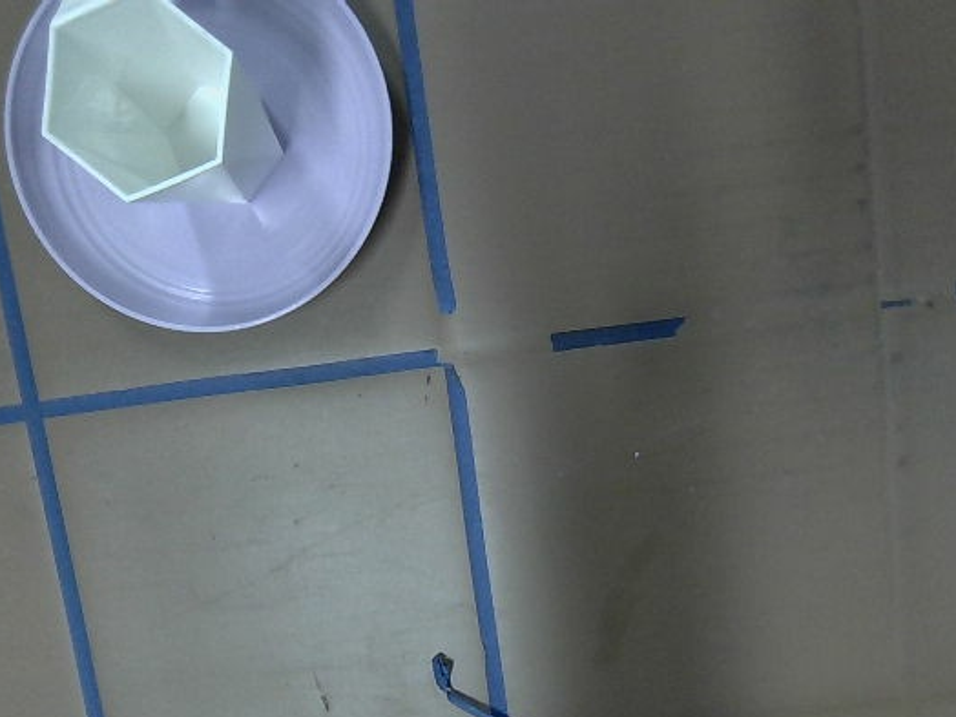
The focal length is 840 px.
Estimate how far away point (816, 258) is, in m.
0.460
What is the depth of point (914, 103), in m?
0.447
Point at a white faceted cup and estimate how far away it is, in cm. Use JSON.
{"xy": [152, 104], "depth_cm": 43.7}
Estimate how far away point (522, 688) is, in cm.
50.0
